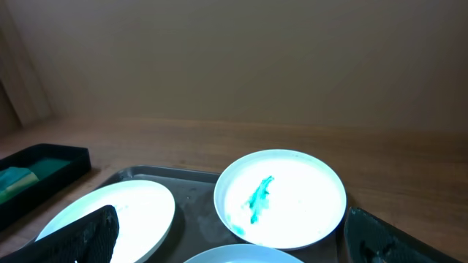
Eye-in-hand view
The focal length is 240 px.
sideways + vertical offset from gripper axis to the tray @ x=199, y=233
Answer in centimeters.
It's 4.5 centimeters left and 18.9 centimeters down.
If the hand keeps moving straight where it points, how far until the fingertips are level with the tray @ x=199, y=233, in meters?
0.162 meters.
